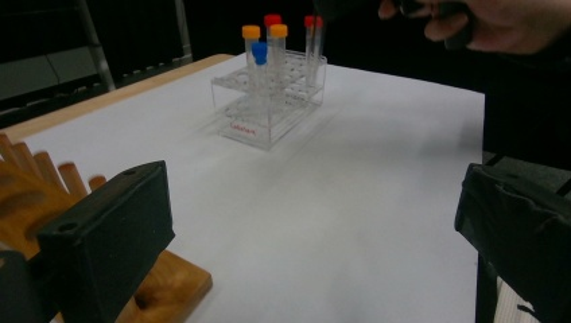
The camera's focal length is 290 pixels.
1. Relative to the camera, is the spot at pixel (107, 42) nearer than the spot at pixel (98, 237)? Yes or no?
no
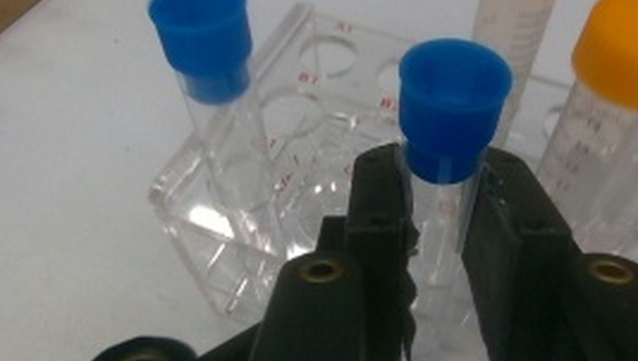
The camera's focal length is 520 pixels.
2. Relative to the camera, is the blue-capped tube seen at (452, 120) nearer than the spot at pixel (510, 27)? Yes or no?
yes
